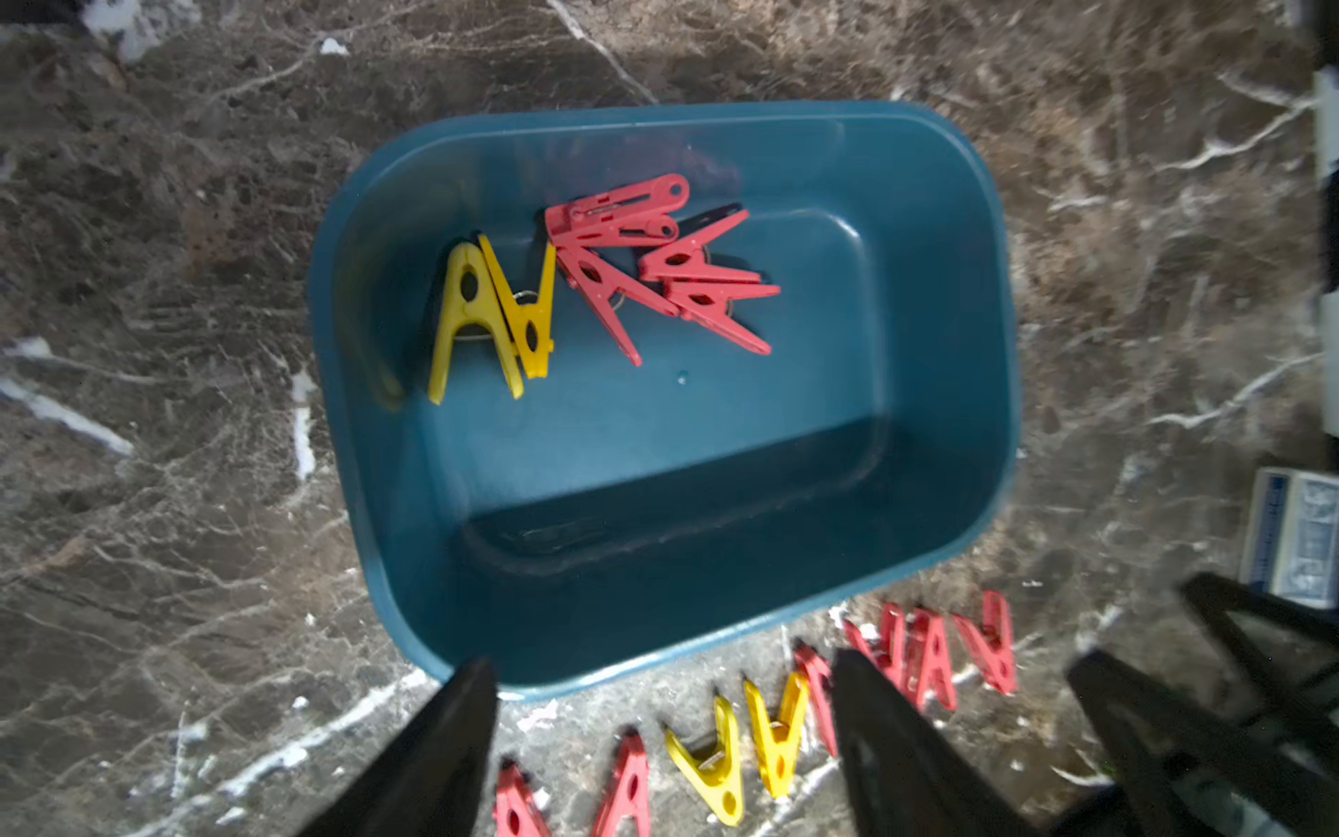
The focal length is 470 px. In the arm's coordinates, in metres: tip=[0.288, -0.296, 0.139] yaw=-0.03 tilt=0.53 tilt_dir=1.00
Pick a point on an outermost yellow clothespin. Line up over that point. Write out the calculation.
Outermost yellow clothespin: pixel (778, 734)
Where the gripper would land: (580, 523)
Offset right in the image ≈ 0.099 m
Offset up in the image ≈ -0.109 m
Image right, in the arm's axes = (cos(yaw), sin(yaw)) = (cos(-0.03), sin(-0.03)) = (1.000, -0.030)
Image up, in the arm's axes = (-sin(yaw), cos(yaw)) = (0.030, 1.000)
Move = offset right * image right + offset up * image up = 0.099 * (1.000, -0.030) + (-0.109) * (0.030, 1.000) = (0.096, -0.112) m
Target = tip + move = (0.288, -0.296) + (0.096, -0.112) = (0.384, -0.408) m
Length of the move = sqrt(0.096^2 + (-0.112)^2) = 0.148 m
Already lined up (within 0.02 m)? 0.148 >= 0.02, so no
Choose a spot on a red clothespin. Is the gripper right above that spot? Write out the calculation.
Red clothespin: pixel (992, 649)
Where the gripper would land: (580, 523)
Offset right in the image ≈ 0.238 m
Offset up in the image ≈ -0.088 m
Image right, in the arm's axes = (cos(yaw), sin(yaw)) = (cos(-0.03), sin(-0.03)) = (1.000, -0.030)
Image up, in the arm's axes = (-sin(yaw), cos(yaw)) = (0.030, 1.000)
Move = offset right * image right + offset up * image up = 0.238 * (1.000, -0.030) + (-0.088) * (0.030, 1.000) = (0.235, -0.095) m
Target = tip + move = (0.288, -0.296) + (0.235, -0.095) = (0.523, -0.391) m
Length of the move = sqrt(0.235^2 + (-0.095)^2) = 0.253 m
Lined up (within 0.02 m)? 0.253 >= 0.02, so no
